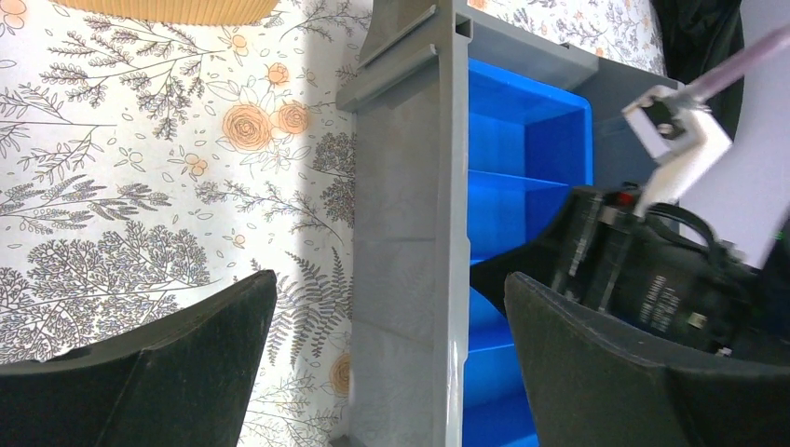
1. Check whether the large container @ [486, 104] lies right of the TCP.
yes
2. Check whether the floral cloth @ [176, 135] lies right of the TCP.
no
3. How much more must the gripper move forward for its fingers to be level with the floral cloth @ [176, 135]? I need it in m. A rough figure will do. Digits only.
0.17
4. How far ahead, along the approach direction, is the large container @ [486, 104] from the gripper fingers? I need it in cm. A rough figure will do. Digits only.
29
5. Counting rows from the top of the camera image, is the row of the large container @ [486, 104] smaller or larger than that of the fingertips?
smaller
